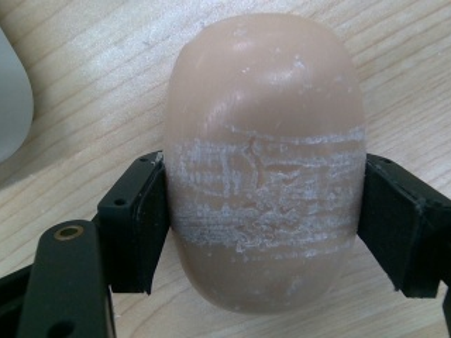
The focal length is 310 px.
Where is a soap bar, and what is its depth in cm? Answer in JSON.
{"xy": [264, 159], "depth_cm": 6.8}
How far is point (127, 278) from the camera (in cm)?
6.9
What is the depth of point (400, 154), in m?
0.10
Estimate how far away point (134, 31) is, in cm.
9.4
